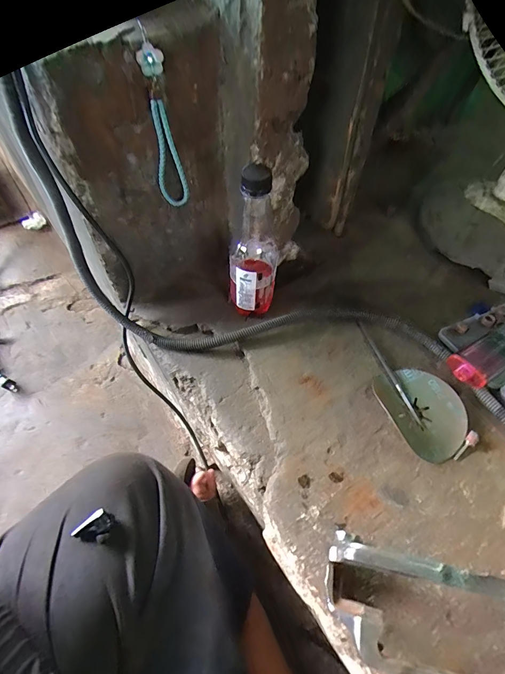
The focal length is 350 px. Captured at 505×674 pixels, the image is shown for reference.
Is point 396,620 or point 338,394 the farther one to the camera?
point 338,394

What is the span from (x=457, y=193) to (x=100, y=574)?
2.354 ft

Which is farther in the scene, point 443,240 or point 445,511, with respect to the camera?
point 443,240

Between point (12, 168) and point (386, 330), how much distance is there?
144.3 centimetres

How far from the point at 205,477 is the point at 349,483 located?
0.215 metres

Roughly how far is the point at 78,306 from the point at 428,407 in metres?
0.730

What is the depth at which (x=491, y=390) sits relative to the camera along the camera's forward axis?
16.63 inches

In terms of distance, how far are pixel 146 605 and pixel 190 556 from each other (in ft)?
0.188

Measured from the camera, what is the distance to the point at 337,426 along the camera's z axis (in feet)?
1.305

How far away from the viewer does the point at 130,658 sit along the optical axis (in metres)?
0.283

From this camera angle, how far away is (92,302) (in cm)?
79.5

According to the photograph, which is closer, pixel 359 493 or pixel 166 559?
pixel 166 559

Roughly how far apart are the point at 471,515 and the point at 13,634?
1.329 ft

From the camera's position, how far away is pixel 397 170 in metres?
0.649

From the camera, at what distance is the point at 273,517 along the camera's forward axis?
1.140 ft

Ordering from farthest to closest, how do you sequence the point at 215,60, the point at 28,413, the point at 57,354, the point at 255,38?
the point at 57,354
the point at 28,413
the point at 215,60
the point at 255,38

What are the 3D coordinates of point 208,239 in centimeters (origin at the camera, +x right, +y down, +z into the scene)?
(-6.3, -14.2, 51.7)

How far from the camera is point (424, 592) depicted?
310mm

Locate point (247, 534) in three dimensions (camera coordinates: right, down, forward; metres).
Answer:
(-0.007, 0.300, 0.538)

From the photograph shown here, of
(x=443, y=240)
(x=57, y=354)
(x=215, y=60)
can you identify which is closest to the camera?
(x=215, y=60)

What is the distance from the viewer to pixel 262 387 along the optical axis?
429 millimetres

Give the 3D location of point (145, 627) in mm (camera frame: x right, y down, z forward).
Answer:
(-89, 243, 297)

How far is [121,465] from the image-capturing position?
1.172 ft
